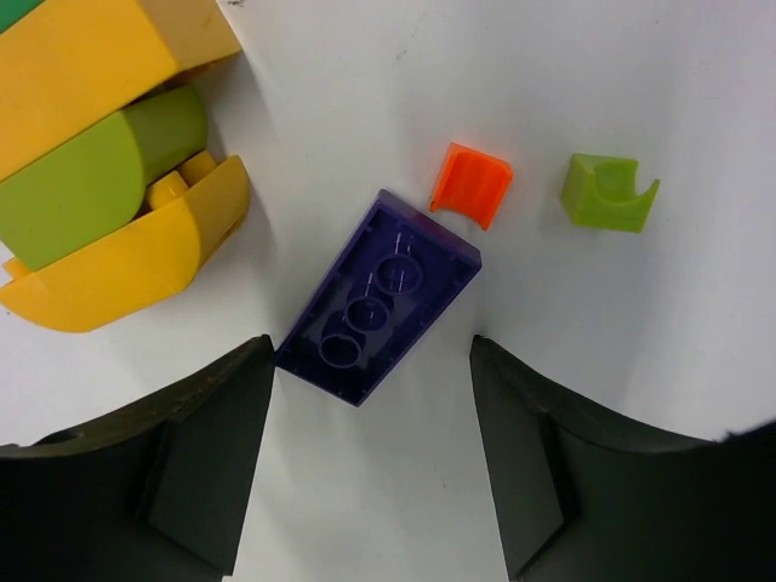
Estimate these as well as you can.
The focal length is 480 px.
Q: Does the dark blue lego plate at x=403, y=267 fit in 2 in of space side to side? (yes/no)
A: yes
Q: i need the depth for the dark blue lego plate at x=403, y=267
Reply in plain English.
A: Close to 5 in.
